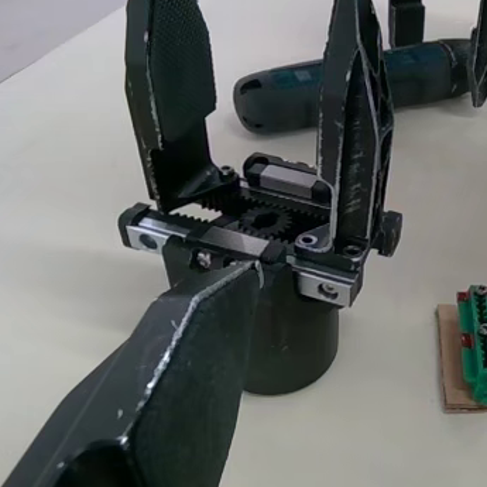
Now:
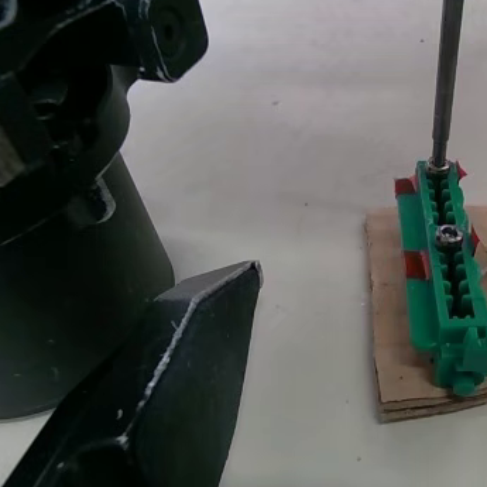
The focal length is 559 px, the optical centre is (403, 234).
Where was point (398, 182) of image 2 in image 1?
[459, 294]
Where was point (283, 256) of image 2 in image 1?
[392, 332]
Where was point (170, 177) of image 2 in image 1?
hidden
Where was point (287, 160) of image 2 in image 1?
[386, 276]
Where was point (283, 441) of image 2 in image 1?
[405, 420]
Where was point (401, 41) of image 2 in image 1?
[443, 199]
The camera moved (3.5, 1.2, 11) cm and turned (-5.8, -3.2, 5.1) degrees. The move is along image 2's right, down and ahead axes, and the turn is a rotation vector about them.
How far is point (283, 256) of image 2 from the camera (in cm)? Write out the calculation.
Same point in image 1: (392, 332)
Lens distortion: small
With the camera's turn undone = (392, 332) rotated by (5.8, 3.2, -5.1) degrees = (429, 274)
Shift in x = 429 - 283 = 146 px
Pixels from centre = 429 - 403 = 26 px
Depth = (focal length * move right - pixels from centre * move ahead) / shift = (559 * 3.5 - 26 * 11) / 146 = (1956.5 - 286) / 146 = 1670.5 / 146 = 11.4 cm
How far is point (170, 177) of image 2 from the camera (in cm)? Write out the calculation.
Same point in image 1: hidden, so can't triangulate
Depth ~ 13.3 cm
